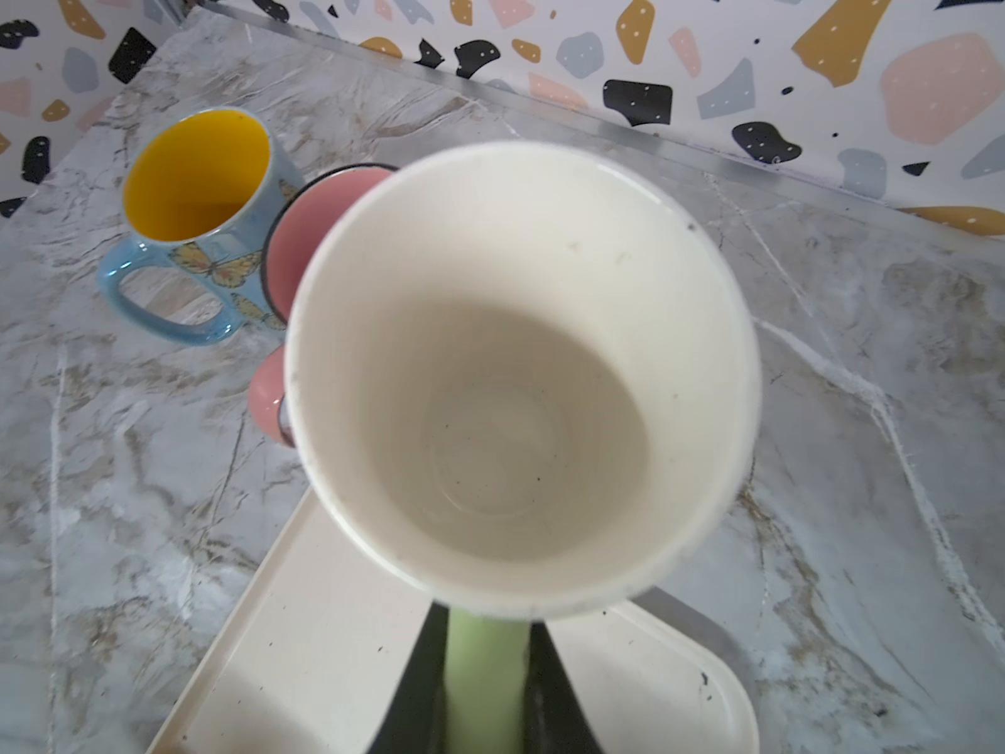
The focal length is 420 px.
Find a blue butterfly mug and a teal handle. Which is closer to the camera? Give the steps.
Blue butterfly mug: at (213, 179), depth ≈ 25.7 cm
Teal handle: at (130, 255), depth ≈ 22.5 cm
Depths: 22.5 < 25.7
Closer: teal handle
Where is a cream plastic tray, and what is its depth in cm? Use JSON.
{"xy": [298, 677], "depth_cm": 24.4}
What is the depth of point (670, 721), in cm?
21.6
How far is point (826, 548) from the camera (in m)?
0.233
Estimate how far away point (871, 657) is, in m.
0.216
